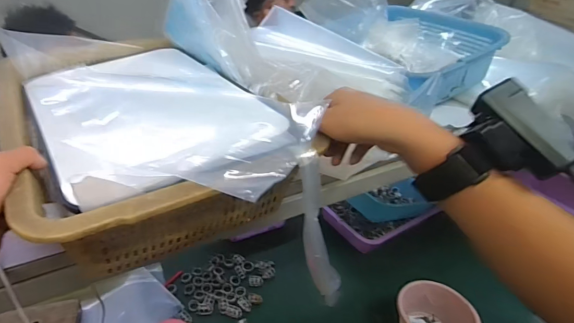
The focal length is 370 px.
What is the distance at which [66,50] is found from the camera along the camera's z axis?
17.57 inches

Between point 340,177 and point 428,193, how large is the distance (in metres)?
0.167

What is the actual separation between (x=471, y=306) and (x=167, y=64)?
2.392ft

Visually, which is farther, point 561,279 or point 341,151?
point 341,151

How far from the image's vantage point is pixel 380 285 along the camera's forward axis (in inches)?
37.11

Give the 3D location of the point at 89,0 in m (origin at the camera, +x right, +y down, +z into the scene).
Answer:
(-0.949, -0.771, 1.667)

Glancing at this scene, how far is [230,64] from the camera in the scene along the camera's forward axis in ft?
1.388

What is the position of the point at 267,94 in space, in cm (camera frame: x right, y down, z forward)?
(-2.3, -7.2, 39.7)

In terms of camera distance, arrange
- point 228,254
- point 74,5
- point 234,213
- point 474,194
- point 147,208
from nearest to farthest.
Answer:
point 147,208
point 474,194
point 234,213
point 228,254
point 74,5

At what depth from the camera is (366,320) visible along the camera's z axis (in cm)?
92.0

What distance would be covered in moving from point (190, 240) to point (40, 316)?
614 millimetres

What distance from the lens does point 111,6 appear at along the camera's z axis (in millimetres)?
1712

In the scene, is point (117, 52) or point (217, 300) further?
point (217, 300)

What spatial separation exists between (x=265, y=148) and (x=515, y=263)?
195 mm

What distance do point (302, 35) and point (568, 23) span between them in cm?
84.3

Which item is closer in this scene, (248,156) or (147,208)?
(147,208)

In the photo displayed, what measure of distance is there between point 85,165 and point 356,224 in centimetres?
83.5

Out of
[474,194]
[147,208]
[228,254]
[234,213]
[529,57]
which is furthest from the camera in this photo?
[228,254]

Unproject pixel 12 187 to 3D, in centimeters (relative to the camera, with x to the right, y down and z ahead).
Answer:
(-19.6, 1.8, 24.0)

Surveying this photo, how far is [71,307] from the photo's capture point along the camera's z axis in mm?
706

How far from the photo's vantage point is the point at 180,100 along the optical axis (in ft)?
1.159

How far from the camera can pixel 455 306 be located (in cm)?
79.9

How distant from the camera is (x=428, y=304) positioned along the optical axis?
0.844 m
